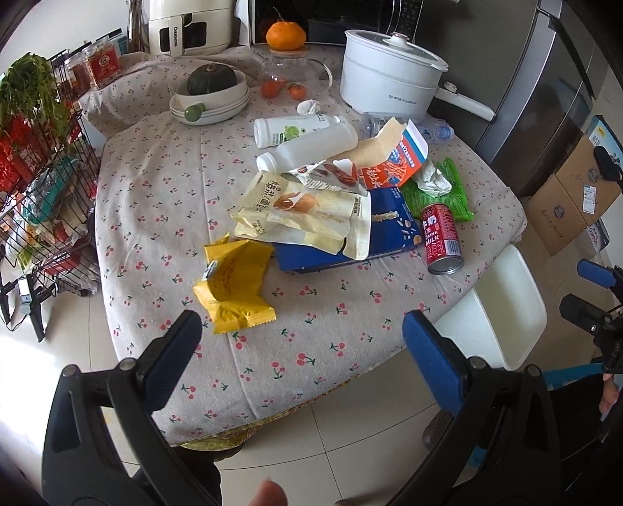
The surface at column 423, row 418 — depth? 41.9 centimetres.
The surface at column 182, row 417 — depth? 16.6 centimetres.
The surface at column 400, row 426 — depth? 41.2 centimetres.
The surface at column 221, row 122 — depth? 41.3 centimetres.
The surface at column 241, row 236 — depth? 25.9 centimetres.
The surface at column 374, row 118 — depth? 36.0 centimetres.
